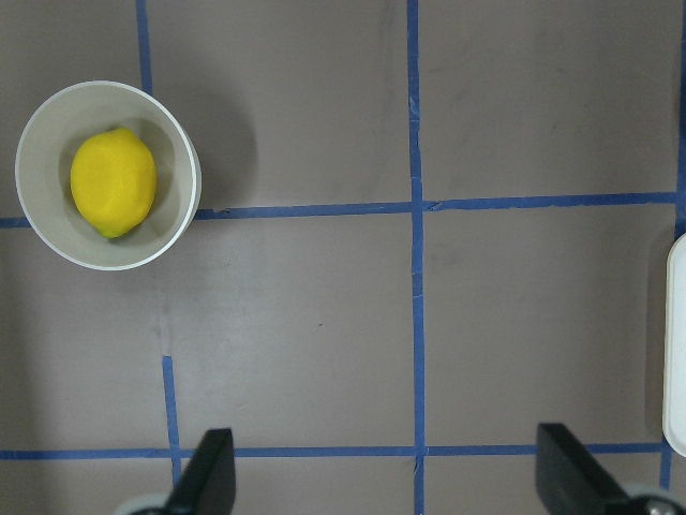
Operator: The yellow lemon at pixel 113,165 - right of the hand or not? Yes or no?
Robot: No
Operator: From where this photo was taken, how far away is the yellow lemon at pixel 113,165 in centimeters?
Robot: About 40.9 cm
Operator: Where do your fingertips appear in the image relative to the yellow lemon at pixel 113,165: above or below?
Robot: Below
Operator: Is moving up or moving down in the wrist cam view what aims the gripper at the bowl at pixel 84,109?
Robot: Up
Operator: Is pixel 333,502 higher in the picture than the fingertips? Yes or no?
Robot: No
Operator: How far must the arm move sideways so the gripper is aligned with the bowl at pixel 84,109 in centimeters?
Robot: Left 23.2 cm
